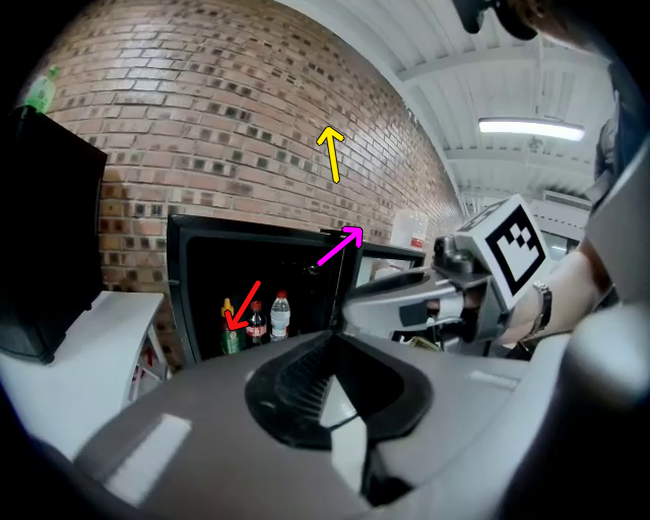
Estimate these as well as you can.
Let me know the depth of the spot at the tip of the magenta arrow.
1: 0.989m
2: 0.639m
1
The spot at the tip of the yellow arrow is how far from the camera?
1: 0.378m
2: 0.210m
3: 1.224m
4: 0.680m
4
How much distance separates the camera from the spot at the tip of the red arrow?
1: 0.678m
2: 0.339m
2
